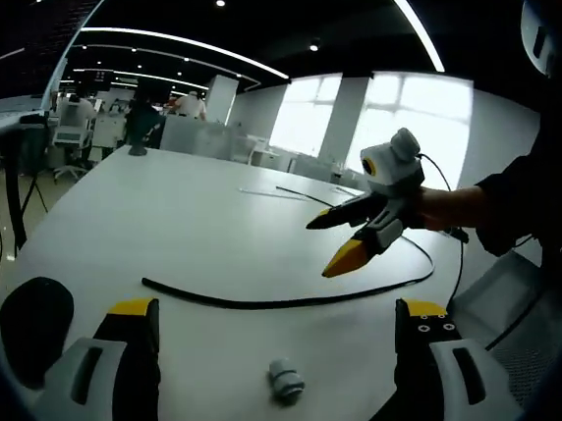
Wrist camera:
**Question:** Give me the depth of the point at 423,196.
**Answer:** Approximately 219 millimetres.

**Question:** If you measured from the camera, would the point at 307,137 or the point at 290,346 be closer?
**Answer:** the point at 290,346

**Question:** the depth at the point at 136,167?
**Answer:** 531 millimetres or so.

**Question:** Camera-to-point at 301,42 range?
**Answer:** The camera is 2988 millimetres from the point at 301,42.

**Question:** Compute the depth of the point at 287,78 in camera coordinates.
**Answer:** Estimated at 4460 millimetres.

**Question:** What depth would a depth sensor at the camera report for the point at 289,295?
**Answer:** 235 millimetres from the camera.

